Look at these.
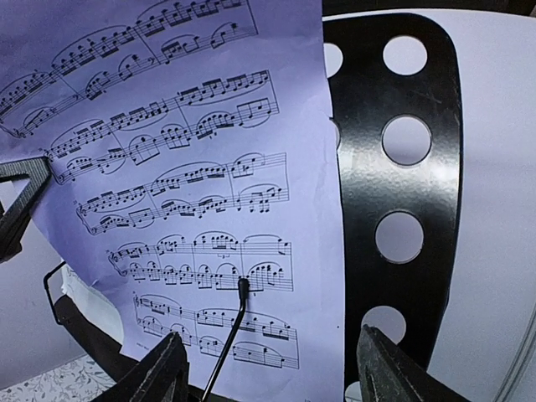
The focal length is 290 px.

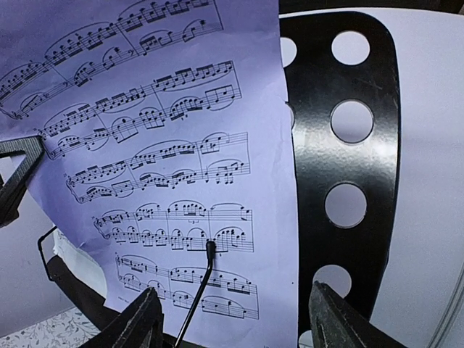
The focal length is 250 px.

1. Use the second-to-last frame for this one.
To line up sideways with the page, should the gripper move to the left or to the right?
left
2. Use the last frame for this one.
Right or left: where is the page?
left
